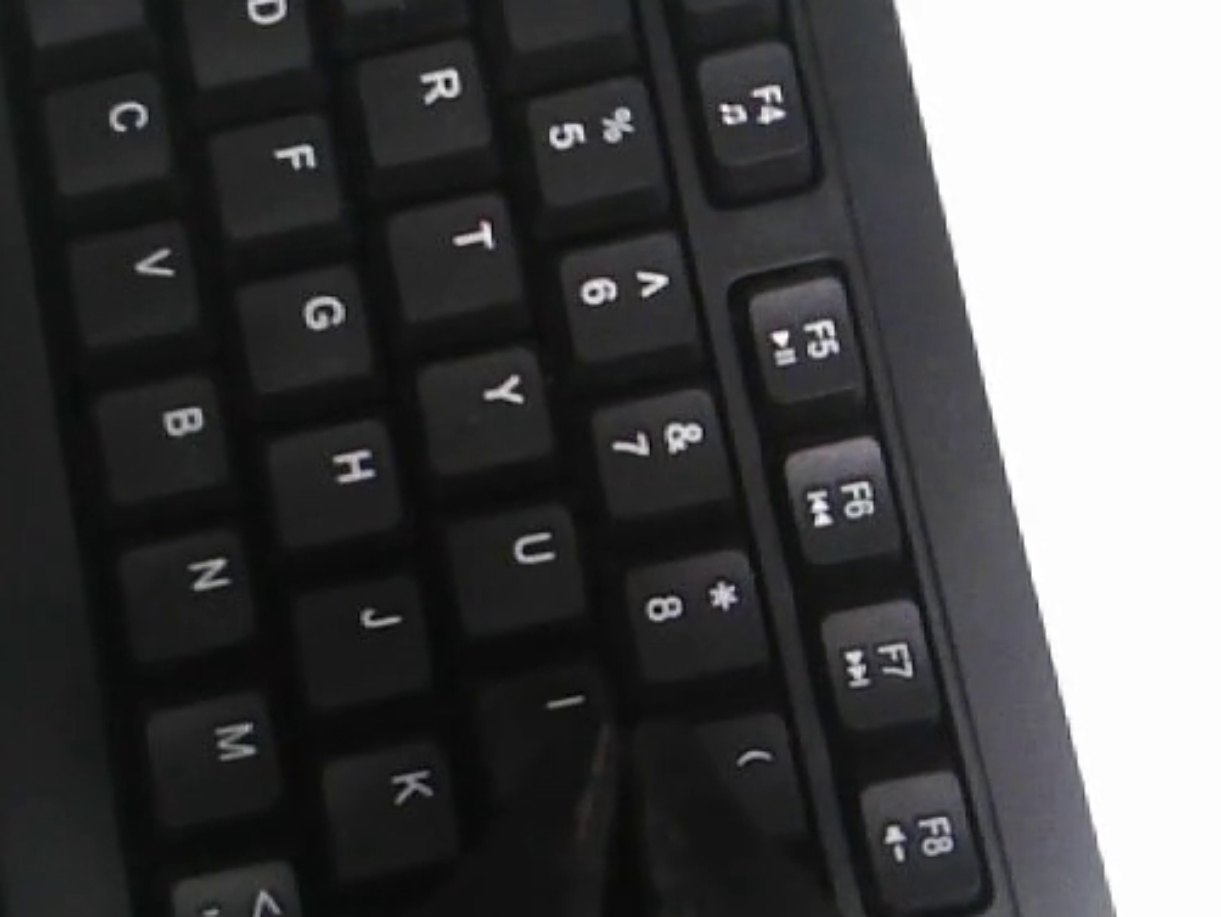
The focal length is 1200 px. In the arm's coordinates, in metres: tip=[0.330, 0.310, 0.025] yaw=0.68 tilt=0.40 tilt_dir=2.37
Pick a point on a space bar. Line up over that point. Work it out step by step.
Space bar: at (18, 589)
Spot straight below the gripper: (626, 842)
Gap right in the image: about -0.072 m
Gap up in the image: about 0.026 m
Image right, in the arm's axes = (cos(yaw), sin(yaw)) = (cos(0.68), sin(0.68)) = (0.778, 0.629)
Image up, in the arm's axes = (-sin(yaw), cos(yaw)) = (-0.629, 0.778)
Move = gap right * image right + gap up * image up = -0.072 * (0.778, 0.629) + 0.026 * (-0.629, 0.778) = (-0.072, -0.025) m
Target = tip + move = (0.330, 0.310) + (-0.072, -0.025) = (0.258, 0.285) m
Length of the move = sqrt((-0.072)^2 + (-0.025)^2) = 0.076 m
Lined up before the move (within 0.02 m)? 0.076 >= 0.02, so no
